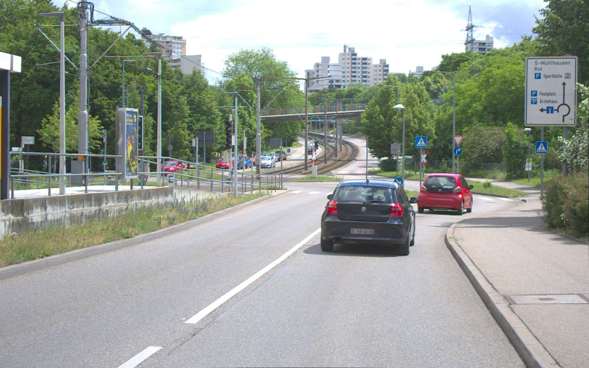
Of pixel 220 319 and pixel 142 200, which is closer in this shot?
pixel 220 319

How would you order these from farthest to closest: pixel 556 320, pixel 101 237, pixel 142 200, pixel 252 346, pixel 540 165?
1. pixel 540 165
2. pixel 142 200
3. pixel 101 237
4. pixel 556 320
5. pixel 252 346

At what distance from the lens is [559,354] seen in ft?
29.0

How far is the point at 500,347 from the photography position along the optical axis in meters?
9.67

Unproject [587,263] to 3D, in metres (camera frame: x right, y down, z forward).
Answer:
(4.80, 1.34, 17.10)

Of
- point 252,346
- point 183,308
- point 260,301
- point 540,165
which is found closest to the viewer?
point 252,346

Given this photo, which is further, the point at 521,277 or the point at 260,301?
the point at 521,277

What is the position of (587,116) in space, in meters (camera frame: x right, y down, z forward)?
(8.02, -1.72, 28.59)

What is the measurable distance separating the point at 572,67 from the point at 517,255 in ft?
37.9

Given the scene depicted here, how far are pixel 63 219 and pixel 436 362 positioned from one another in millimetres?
14585

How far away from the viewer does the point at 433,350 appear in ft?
31.2

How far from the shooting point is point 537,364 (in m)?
8.76

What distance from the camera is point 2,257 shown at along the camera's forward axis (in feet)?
48.4

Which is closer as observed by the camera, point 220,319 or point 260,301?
point 220,319

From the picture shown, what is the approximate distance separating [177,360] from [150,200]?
2040cm

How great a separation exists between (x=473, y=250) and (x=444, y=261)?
4.19ft

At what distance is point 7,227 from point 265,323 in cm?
988

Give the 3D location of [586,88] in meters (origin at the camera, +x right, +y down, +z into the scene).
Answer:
(8.05, -2.51, 28.81)

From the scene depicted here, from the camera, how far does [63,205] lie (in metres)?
22.2

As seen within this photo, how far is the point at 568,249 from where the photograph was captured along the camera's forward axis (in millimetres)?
19979

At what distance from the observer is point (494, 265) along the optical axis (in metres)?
17.0

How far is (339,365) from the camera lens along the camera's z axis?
28.5ft

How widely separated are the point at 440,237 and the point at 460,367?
1695 cm
